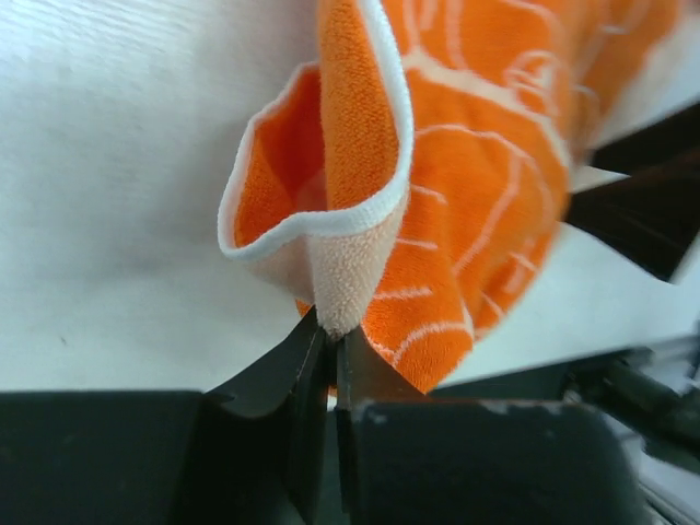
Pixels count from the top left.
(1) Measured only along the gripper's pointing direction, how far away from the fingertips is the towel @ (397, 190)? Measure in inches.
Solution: 0.2 inches
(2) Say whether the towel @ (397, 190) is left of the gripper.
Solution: no
